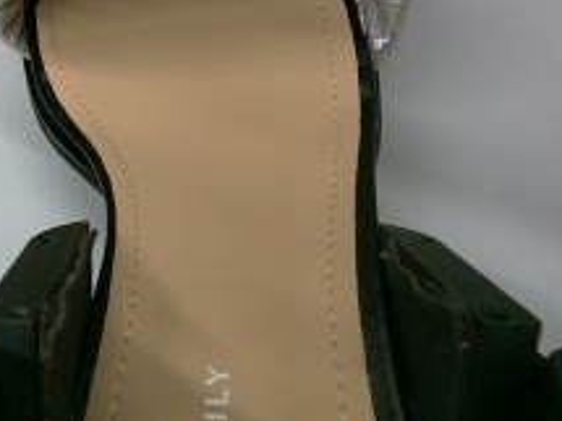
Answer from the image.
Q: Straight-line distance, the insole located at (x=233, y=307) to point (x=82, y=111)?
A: ~5.1 centimetres
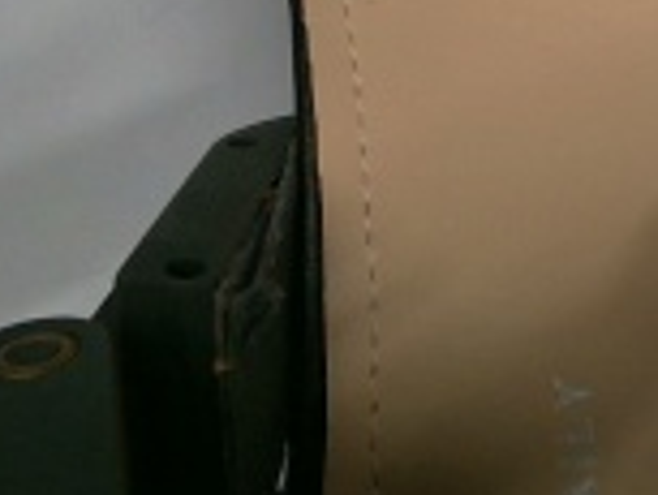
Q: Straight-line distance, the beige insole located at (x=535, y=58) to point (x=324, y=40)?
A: ~2.0 centimetres
